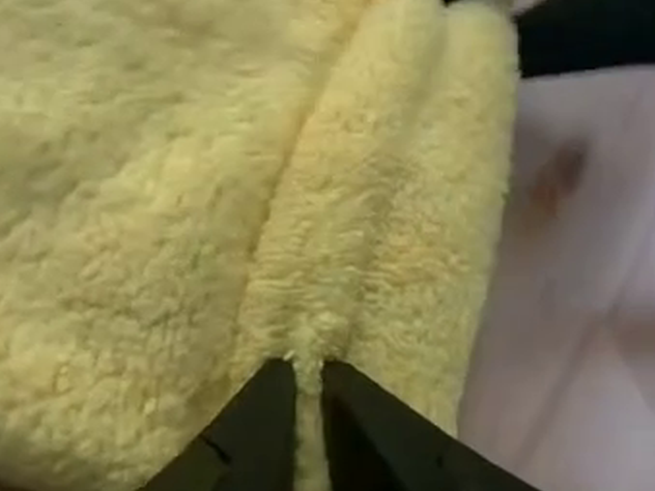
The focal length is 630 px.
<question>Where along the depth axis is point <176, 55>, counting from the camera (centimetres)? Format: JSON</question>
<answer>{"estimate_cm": 12.0}</answer>
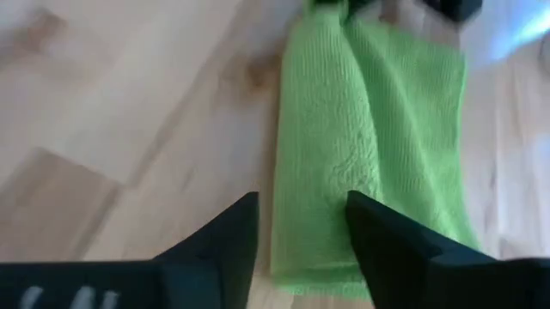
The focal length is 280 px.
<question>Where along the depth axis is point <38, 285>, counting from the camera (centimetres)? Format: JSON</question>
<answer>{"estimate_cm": 3.6}</answer>
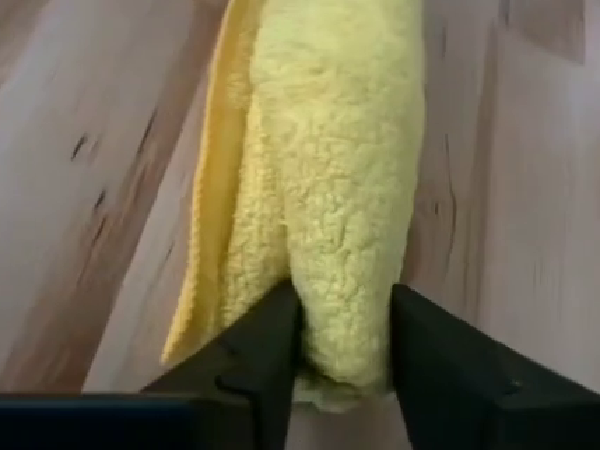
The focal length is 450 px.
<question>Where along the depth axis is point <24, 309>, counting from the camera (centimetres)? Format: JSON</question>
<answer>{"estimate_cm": 10.1}</answer>
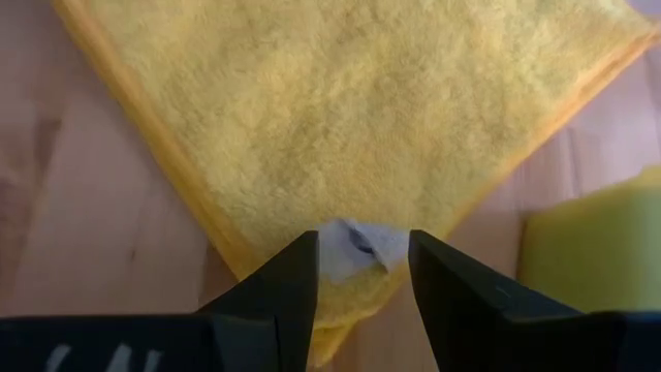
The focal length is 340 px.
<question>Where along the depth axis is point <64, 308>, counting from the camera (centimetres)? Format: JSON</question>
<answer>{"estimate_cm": 8.4}</answer>
